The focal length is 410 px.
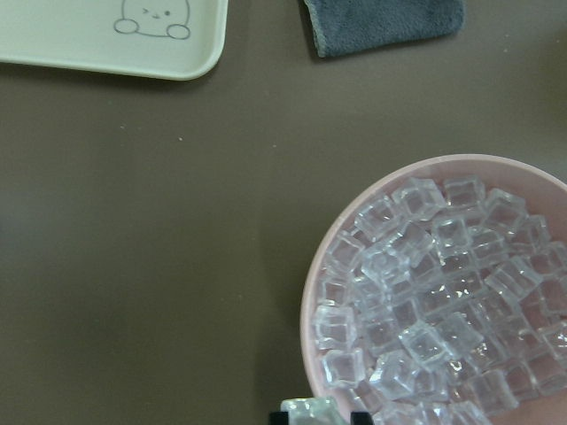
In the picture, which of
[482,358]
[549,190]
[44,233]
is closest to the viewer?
[549,190]

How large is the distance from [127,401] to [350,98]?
299 millimetres

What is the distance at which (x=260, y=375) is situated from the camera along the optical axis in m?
0.325

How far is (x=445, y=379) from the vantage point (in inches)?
10.56

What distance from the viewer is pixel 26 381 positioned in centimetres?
31.8

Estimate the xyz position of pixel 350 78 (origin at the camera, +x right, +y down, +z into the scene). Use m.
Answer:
(0.054, -0.109, 0.335)

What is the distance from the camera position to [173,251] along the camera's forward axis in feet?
1.067

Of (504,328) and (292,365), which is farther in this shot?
(292,365)

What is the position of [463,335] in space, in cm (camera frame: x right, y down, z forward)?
(11.9, 8.2, 27.1)

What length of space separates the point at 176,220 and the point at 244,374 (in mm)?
133

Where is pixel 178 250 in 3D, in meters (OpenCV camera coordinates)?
(-0.084, 0.031, 0.325)

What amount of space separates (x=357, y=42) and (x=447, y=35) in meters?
0.080

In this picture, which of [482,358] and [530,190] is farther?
[482,358]

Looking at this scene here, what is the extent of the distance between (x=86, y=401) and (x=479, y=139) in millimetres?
378

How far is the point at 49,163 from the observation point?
323 millimetres

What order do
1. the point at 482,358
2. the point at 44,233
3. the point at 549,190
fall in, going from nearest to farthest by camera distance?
the point at 549,190 < the point at 482,358 < the point at 44,233

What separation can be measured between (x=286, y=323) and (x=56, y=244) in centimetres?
19.2

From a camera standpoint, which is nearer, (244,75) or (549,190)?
(549,190)

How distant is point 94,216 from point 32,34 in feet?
0.502

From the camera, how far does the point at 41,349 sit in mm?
319

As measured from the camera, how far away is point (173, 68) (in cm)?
32.8

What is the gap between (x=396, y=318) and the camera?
27.3 cm

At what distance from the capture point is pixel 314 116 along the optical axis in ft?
1.091
